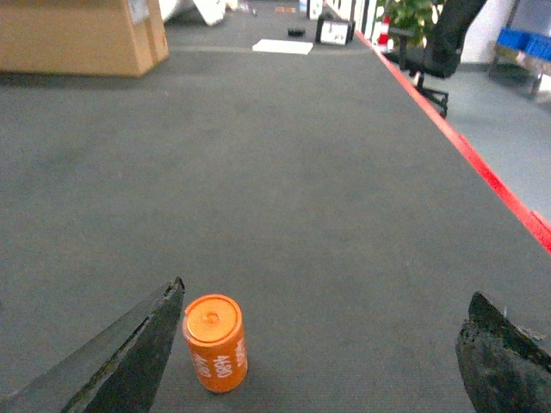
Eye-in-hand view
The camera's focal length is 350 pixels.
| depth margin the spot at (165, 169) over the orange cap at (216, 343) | 14 inches |
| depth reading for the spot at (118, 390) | 3 inches |
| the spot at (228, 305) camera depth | 11 inches |
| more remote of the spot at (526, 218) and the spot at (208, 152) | the spot at (208, 152) |
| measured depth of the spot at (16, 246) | 17 inches |
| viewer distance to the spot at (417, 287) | 16 inches |
